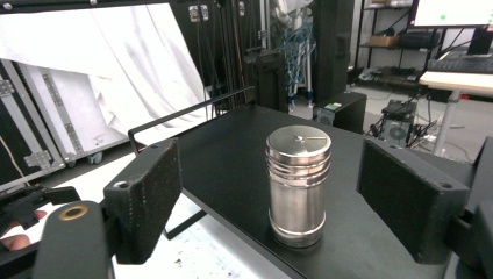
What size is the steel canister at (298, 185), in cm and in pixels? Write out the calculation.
Physical size: about 8.5 cm
Edge pixels: (298, 126), (298, 247)
Apparent size = 247 - 126 = 121 px
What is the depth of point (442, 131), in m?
1.392
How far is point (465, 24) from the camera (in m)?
1.167
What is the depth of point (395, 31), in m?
2.705
